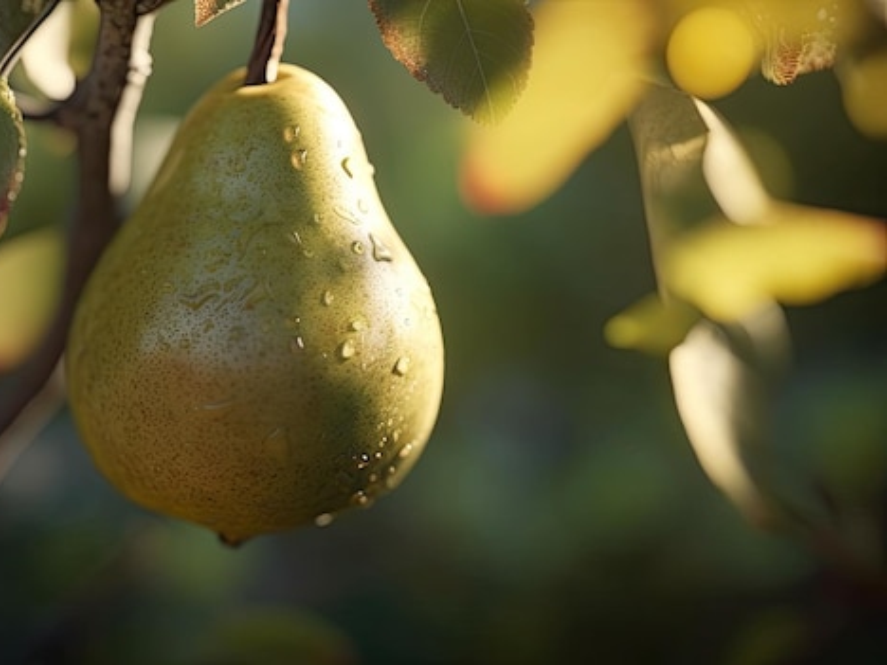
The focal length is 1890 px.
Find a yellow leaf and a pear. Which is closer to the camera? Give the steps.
Yellow leaf: pixel (776, 260), depth ~ 47.3 cm
Pear: pixel (256, 323), depth ~ 35.3 cm
Comparison: 35.3 < 47.3
Closer: pear
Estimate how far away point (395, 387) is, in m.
0.364
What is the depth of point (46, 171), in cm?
55.0
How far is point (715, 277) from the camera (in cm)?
46.4
